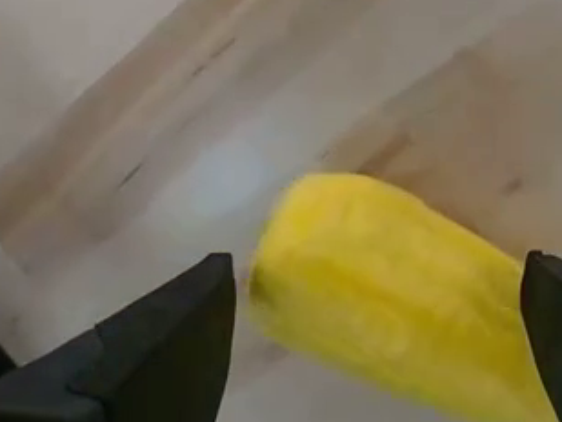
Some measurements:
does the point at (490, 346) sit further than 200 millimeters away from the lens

No

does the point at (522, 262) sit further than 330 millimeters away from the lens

No

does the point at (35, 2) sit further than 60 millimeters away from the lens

Yes

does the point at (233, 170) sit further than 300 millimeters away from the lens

No

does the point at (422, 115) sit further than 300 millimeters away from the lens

No

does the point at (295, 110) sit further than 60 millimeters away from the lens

Yes

